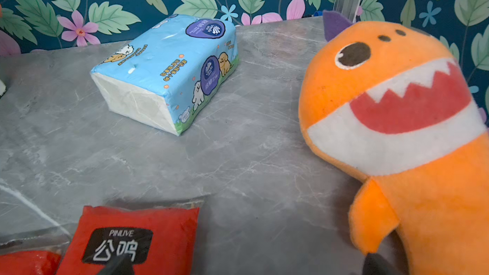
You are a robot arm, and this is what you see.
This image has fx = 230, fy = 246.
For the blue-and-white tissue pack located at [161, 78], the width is 4.1 inches.
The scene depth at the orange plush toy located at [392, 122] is 5.7 inches.
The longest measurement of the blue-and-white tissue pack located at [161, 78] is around 6.2 inches.
